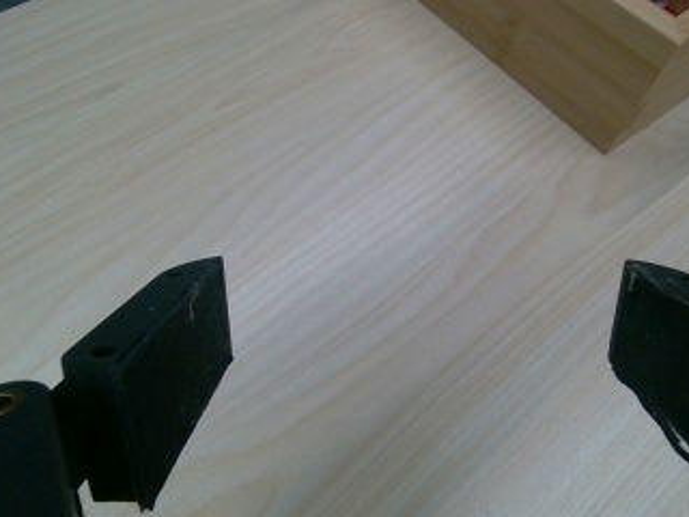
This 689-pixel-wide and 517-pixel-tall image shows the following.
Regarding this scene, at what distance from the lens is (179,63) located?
11.99 inches

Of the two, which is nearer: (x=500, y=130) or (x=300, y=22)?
(x=500, y=130)

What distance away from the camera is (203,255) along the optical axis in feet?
0.79

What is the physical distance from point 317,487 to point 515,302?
12.0 centimetres

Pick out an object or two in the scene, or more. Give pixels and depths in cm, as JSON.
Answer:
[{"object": "box", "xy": [612, 65], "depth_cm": 22.2}]

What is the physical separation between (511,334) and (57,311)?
0.705 ft

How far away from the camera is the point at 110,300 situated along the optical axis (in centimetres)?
23.1

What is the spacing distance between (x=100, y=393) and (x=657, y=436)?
213 millimetres

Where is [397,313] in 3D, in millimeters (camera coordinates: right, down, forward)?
(25, 26, 219)

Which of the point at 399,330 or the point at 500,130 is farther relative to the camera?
the point at 500,130

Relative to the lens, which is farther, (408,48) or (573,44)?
(408,48)

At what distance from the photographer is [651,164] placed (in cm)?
25.0

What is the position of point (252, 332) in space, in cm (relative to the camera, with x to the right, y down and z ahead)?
(-4.2, 3.4, 21.9)

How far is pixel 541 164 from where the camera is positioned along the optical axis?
0.25 metres

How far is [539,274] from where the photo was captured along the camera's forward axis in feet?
0.73

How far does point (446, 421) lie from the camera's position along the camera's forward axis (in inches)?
7.69

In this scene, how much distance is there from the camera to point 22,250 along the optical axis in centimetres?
24.7
